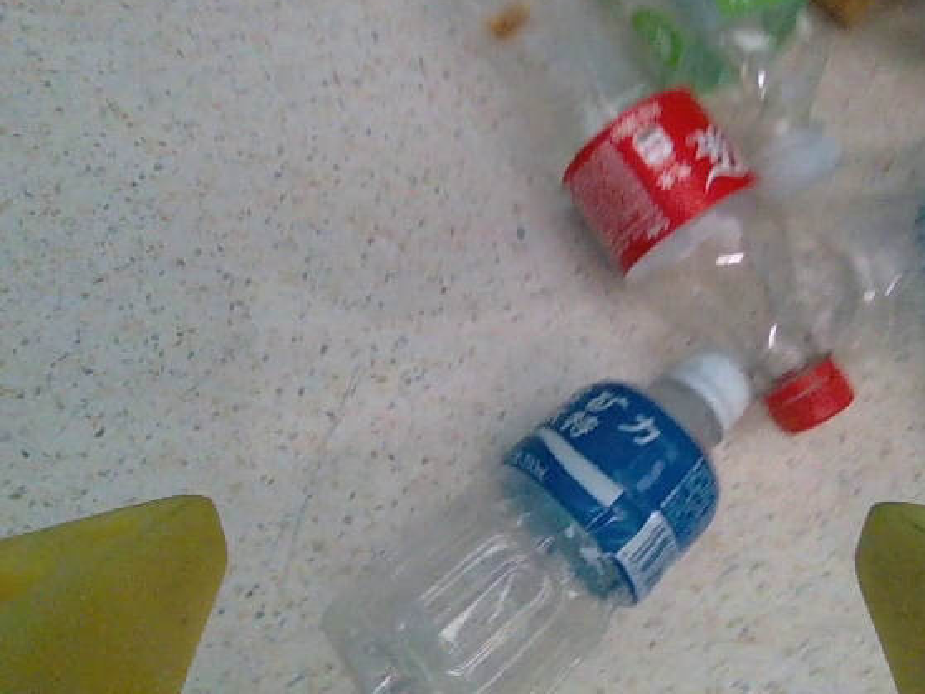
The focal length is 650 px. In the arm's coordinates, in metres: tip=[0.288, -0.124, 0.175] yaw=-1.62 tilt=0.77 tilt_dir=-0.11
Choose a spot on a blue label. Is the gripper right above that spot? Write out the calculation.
Blue label: at (614, 457)
Going straight down, the gripper lands at: (518, 510)
Error right in the picture ~ 0.029 m
Error up in the picture ~ 0.015 m
Picture right, in the arm's axes = (cos(yaw), sin(yaw)) = (cos(-1.62), sin(-1.62)) = (-0.049, -0.999)
Picture up, in the arm's axes = (-sin(yaw), cos(yaw)) = (0.999, -0.049)
Move = error right * picture right + error up * picture up = 0.029 * (-0.049, -0.999) + 0.015 * (0.999, -0.049) = (0.014, -0.030) m
Goal = tip + move = (0.288, -0.124) + (0.014, -0.030) = (0.302, -0.154) m
Length of the move = sqrt(0.014**2 + (-0.030)**2) = 0.033 m
Lined up (within 0.02 m)? 0.033 >= 0.02, so no
